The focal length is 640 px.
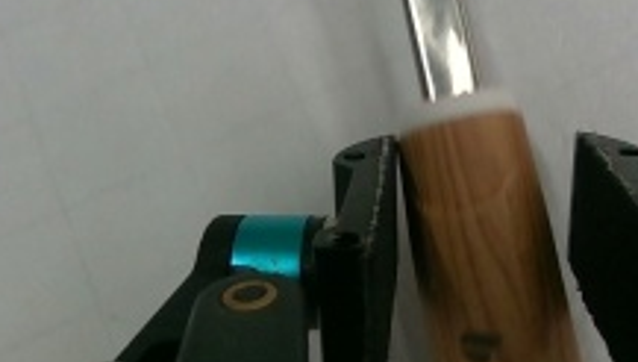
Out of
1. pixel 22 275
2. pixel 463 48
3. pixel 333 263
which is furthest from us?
pixel 22 275

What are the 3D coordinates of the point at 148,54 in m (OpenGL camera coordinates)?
(-0.032, 0.024, -0.129)

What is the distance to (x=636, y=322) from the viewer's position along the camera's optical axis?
69mm

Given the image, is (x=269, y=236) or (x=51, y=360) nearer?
(x=269, y=236)

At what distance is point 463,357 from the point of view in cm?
8.2

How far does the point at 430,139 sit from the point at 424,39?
0.074 ft

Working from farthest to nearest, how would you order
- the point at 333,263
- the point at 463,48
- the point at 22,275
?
the point at 22,275, the point at 463,48, the point at 333,263

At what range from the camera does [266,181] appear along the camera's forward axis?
12.0cm

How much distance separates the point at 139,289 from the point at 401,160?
54mm

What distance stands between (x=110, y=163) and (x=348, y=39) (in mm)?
50

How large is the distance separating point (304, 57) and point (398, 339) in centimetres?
5.5

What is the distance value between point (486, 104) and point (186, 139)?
0.059 metres

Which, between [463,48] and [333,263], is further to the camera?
[463,48]

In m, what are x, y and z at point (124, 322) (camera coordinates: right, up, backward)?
(-0.033, -0.024, -0.118)

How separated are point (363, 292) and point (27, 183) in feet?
0.274

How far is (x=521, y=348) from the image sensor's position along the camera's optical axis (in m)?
0.079

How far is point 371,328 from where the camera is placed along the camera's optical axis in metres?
0.070

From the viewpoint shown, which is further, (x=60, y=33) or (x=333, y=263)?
(x=60, y=33)

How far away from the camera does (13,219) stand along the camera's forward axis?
126 millimetres

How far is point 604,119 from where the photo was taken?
11.3 centimetres

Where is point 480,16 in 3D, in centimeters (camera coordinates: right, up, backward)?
(3.2, 3.2, -12.1)

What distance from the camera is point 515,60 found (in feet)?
0.386

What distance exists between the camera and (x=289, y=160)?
12.0 cm
